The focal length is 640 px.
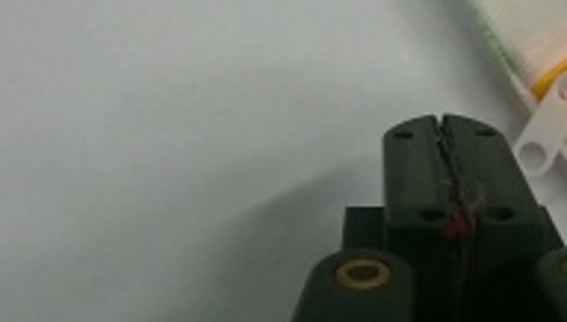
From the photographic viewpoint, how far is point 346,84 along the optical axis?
0.462ft

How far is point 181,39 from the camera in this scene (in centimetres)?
14.5

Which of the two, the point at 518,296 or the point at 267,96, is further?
the point at 267,96

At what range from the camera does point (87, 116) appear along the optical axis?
0.449ft

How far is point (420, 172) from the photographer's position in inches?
3.39

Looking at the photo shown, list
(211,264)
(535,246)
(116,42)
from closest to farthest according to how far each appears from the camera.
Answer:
(535,246) → (211,264) → (116,42)

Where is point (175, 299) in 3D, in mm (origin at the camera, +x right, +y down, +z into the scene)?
(-19, 25, 121)

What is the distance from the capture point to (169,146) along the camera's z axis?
0.13 metres

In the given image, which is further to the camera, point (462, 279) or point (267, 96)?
point (267, 96)

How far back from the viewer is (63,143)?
5.29 inches

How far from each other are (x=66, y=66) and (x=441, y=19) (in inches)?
3.30

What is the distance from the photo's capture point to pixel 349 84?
5.55 inches

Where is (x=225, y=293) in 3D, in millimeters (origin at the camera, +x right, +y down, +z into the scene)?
(-10, 25, 122)

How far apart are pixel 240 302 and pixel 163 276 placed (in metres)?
0.01

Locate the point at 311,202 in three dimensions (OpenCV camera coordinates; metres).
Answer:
(0.006, 0.008, 0.129)

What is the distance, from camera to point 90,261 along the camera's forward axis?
12.4 centimetres

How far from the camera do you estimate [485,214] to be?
0.250 feet

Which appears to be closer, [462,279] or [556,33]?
[462,279]

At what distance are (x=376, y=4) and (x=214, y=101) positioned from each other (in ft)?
0.15

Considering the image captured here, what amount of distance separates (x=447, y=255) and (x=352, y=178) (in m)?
0.06

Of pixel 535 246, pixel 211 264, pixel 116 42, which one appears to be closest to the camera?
pixel 535 246

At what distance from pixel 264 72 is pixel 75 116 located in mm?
39
